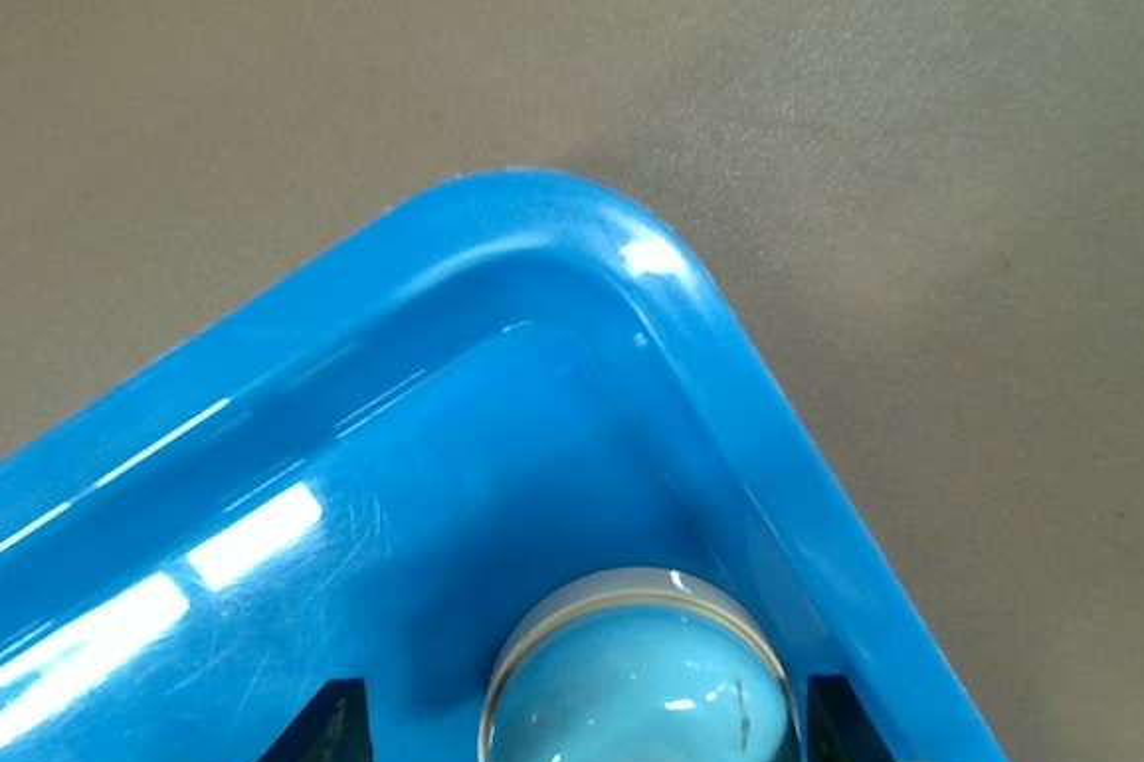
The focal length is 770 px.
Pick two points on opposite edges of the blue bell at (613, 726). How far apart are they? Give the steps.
Actual span ≈ 5.8 cm
Edges: (479, 726), (796, 726)
Apparent span = 796 - 479 = 317 px
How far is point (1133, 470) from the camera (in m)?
0.166
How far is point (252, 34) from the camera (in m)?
0.150
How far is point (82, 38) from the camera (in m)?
0.149
